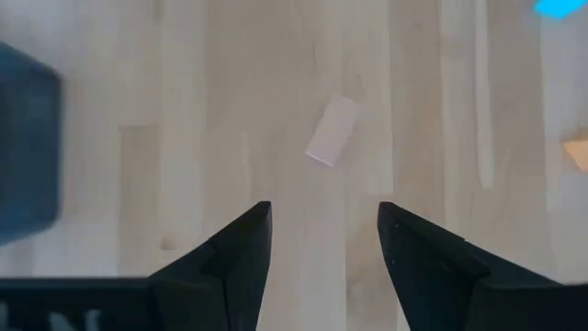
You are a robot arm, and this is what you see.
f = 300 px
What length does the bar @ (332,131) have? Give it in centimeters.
Approximately 6.9 centimeters.
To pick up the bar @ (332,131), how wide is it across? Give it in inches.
Something like 1.3 inches.
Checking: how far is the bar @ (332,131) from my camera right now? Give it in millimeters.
293 millimeters.
